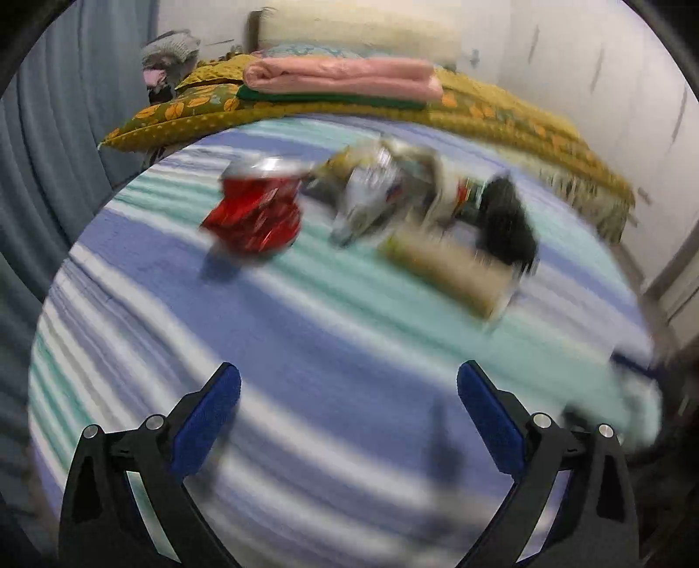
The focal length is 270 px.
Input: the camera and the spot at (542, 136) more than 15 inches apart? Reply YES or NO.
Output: YES
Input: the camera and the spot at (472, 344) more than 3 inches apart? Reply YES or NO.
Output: YES
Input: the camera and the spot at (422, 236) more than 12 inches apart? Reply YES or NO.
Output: NO
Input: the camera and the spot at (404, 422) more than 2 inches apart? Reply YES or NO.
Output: YES
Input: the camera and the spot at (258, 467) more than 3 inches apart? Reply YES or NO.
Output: YES
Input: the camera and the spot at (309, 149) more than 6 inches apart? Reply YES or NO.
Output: YES
